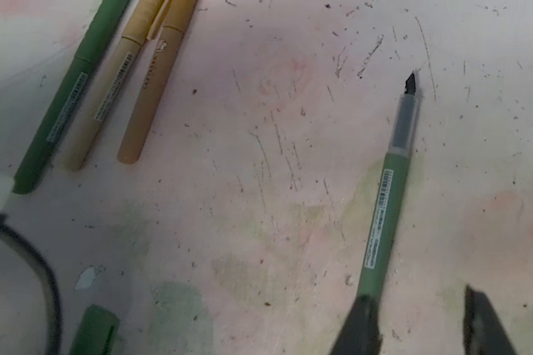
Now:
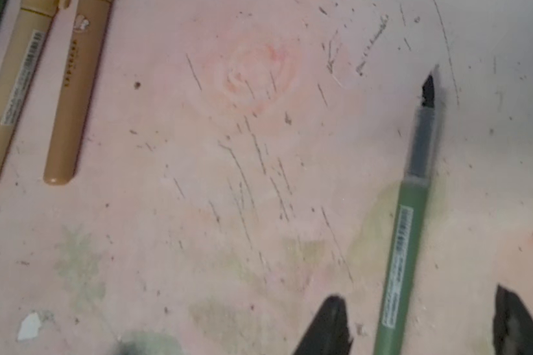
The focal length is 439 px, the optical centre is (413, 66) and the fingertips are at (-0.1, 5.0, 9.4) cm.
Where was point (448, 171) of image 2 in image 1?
[425, 148]
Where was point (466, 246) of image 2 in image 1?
[439, 209]
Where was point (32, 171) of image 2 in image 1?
[109, 156]
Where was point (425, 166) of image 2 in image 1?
[406, 141]
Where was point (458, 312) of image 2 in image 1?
[431, 265]
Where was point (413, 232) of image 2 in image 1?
[393, 192]
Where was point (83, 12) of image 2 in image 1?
[164, 38]
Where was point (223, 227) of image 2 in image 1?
[245, 196]
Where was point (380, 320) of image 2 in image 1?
[363, 265]
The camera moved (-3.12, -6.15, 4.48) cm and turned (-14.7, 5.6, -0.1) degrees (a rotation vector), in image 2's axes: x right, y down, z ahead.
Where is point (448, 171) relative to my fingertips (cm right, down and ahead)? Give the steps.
Match in image 1: (425, 148)
Lens distortion: small
Without the rotation = (425, 148) rotated by (14.7, -5.6, 0.1) degrees = (382, 34)
Parallax in y = 34 - 171 = -137 px
Pixels from centre = 34 - 66 = -32 px
Depth = (focal length * move down - pixels from centre * move ahead) / parallax = (439 * (-6.15) - (-32) * 4.48) / (-137) = (-2699.85 - (-143.36)) / (-137) = -2556.49 / (-137) = 18.7 cm
Right of the camera ~ 1.5 cm
Down from the camera ~ 4.2 cm
From the fingertips = (right, down, depth) - fingertips = (1.5, 4.2, 18.7) - (-0.1, 5.0, 9.4) = (1.6, -0.8, 9.3) cm
Would the fingertips close on that exact spot? no
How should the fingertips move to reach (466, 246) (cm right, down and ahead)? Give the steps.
Match in image 1: (439, 209)
Lens distortion: small
Without the rotation = (439, 209) rotated by (14.7, -5.6, 0.1) degrees = (395, 91)
Parallax in y = 91 - 246 = -155 px
Pixels from centre = 91 - 66 = 25 px
Depth = (focal length * move down - pixels from centre * move ahead) / parallax = (439 * (-6.15) - 25 * 4.48) / (-155) = (-2699.85 - 112) / (-155) = -2811.85 / (-155) = 18.1 cm
Right of the camera ~ 2.2 cm
Down from the camera ~ 6.9 cm
From the fingertips = (right, down, depth) - fingertips = (2.2, 6.9, 18.1) - (-0.1, 5.0, 9.4) = (2.3, 1.9, 8.7) cm
Would the fingertips close on that exact spot? no
